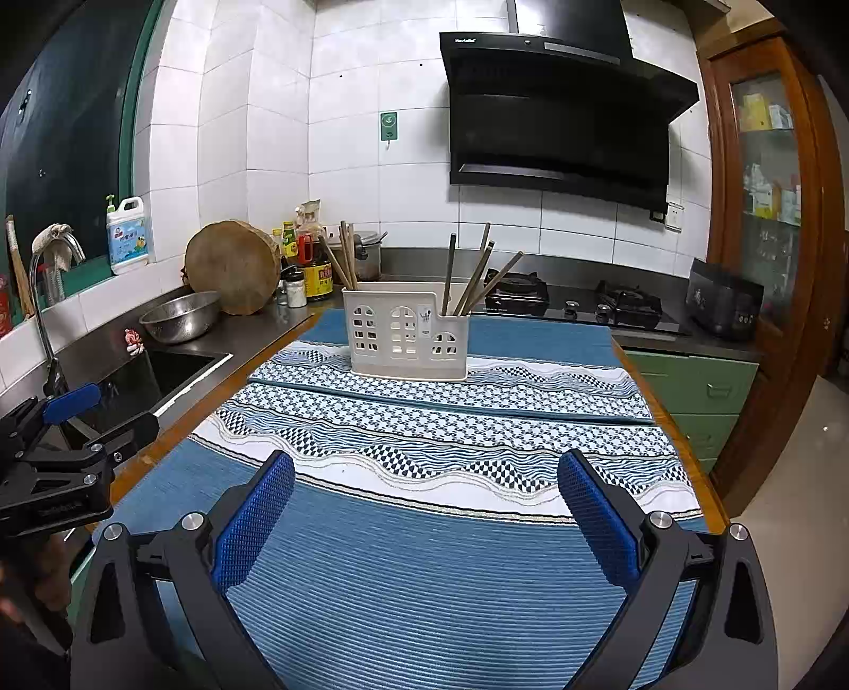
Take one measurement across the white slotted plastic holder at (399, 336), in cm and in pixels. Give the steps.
Real size ≈ 18.7 cm
Edge pixels: (347, 330), (467, 331)
Size in pixels = √((467 − 347)² + (331 − 330)²) = 120 px
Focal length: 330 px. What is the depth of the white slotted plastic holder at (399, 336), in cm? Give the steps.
Depth = focal length × real size ÷ size in pixels = 330 × 18.7 ÷ 120 = 51.4 cm
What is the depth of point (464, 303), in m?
0.454
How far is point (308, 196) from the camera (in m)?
1.244
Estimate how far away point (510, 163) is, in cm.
103.5
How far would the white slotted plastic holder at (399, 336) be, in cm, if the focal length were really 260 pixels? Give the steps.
Depth = focal length × real size ÷ size in pixels = 260 × 18.7 ÷ 120 = 40.5 cm
